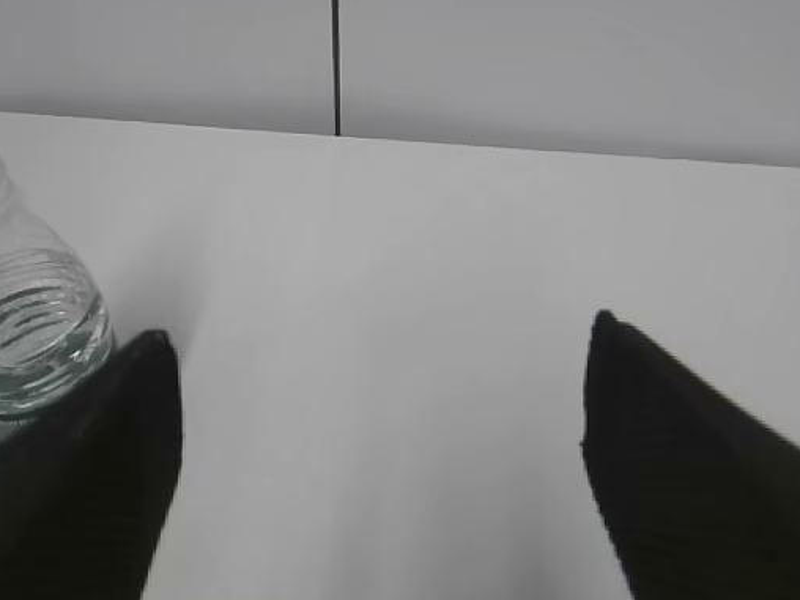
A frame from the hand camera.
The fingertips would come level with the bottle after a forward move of 0.145 metres.
